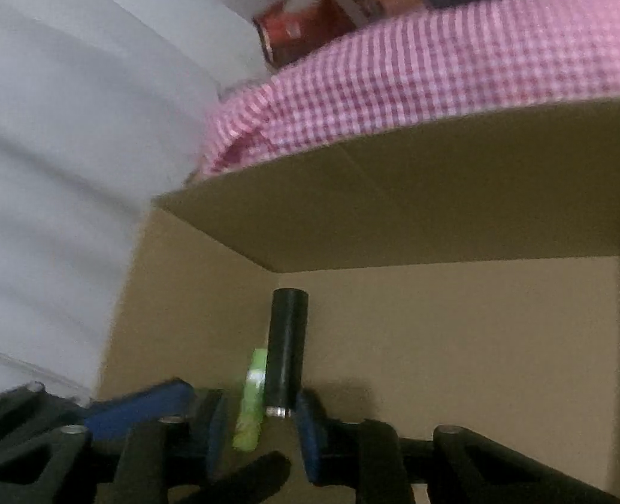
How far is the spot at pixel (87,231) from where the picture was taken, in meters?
1.089 m

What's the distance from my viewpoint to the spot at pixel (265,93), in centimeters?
33.7 cm

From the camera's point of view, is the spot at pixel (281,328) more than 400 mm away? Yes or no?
no

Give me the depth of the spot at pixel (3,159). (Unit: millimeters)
884 mm

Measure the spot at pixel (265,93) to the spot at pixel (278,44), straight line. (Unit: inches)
35.1 in

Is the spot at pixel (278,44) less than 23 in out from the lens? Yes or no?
no

